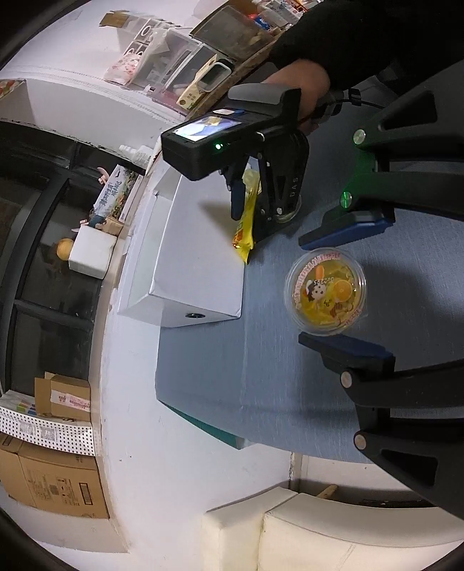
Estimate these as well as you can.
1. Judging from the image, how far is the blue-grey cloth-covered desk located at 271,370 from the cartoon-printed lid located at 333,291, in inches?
5.5 inches
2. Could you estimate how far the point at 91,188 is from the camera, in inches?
34.6 inches
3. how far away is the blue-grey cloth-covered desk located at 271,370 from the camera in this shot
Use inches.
8.5 inches
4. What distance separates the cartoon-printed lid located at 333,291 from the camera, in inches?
4.1 inches
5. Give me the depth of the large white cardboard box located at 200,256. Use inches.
9.8 inches
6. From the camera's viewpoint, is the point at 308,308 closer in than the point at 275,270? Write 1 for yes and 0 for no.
1
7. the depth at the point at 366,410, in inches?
2.7 inches
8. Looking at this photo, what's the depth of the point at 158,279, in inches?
8.1 inches
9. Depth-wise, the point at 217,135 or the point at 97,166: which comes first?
the point at 217,135
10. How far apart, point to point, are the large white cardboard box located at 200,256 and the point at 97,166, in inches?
43.6 inches
